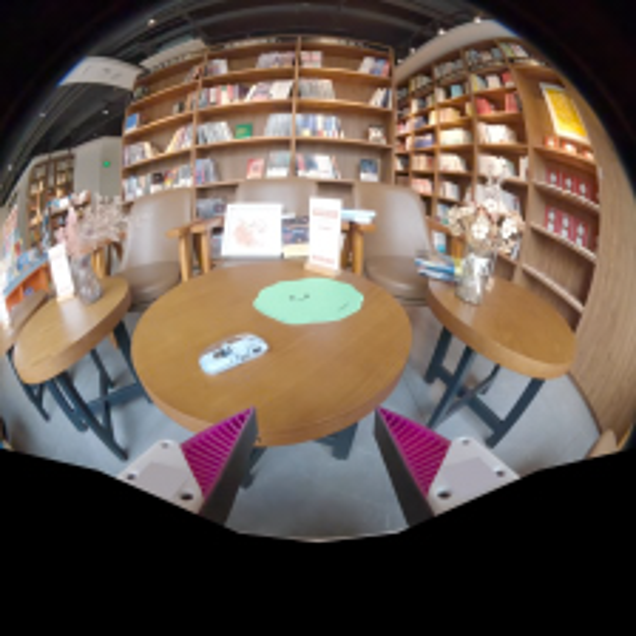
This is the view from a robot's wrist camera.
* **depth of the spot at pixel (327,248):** 686mm
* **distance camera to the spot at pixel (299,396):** 326mm
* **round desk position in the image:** (313,384)
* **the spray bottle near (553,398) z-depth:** not found
